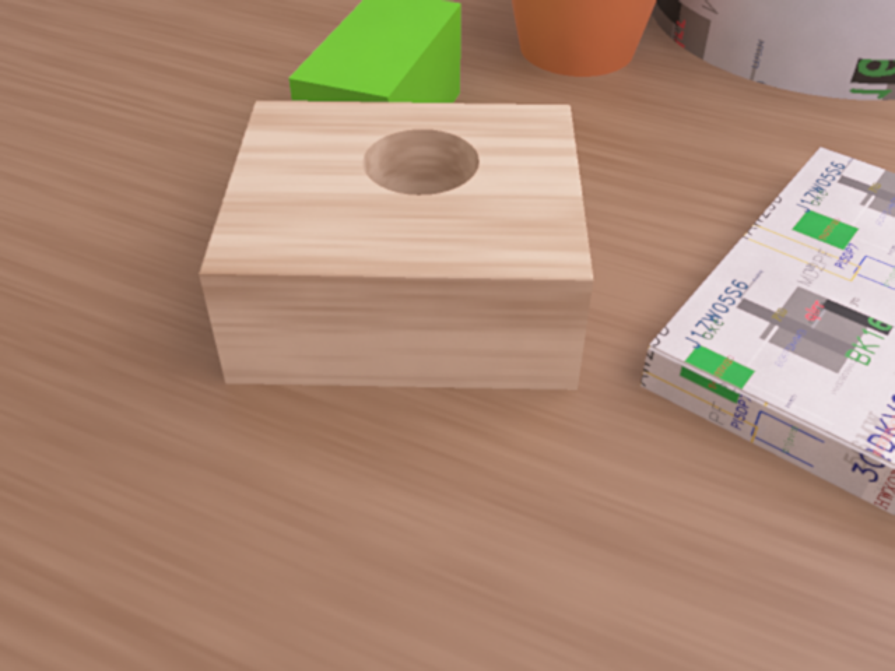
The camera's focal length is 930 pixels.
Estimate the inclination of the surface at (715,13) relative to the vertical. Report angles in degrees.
around 0°

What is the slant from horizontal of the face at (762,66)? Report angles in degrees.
around 90°

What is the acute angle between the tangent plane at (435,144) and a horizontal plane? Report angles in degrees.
around 90°

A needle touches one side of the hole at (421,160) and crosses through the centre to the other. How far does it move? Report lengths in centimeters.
around 4.1 cm

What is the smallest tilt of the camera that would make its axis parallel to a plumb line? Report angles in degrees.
around 45°

